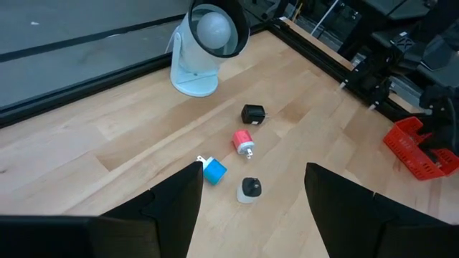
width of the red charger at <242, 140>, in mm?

For the red charger at <242, 140>, the width is 32 mm.

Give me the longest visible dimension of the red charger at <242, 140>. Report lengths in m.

The estimated length of the red charger at <242, 140> is 0.055 m.

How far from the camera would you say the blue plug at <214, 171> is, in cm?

The range from the camera to the blue plug at <214, 171> is 36.1 cm.

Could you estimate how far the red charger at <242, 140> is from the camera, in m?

The red charger at <242, 140> appears at a camera distance of 0.420 m.

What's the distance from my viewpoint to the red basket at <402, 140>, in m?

The depth of the red basket at <402, 140> is 0.573 m.

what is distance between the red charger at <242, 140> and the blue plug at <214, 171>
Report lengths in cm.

The direct distance between the red charger at <242, 140> and the blue plug at <214, 171> works out to 8.8 cm.

